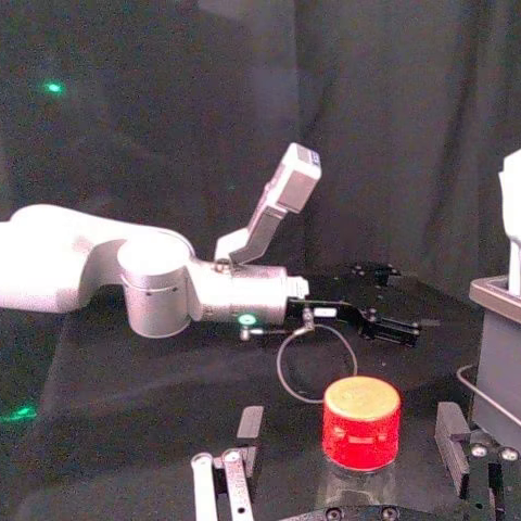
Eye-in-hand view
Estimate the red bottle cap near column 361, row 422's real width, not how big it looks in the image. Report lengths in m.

0.029 m

